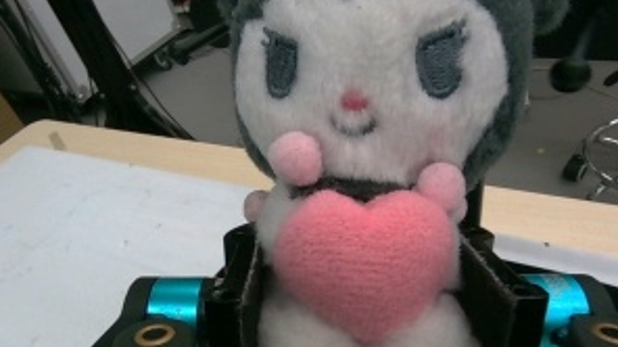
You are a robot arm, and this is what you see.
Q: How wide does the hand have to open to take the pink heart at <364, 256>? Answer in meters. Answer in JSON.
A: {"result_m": 0.028}
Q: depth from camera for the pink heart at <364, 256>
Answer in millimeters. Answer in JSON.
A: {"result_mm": 74}
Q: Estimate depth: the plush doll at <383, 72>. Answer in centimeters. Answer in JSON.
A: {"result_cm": 7.4}
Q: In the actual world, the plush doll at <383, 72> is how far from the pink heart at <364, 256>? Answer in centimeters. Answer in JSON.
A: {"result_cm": 3.0}
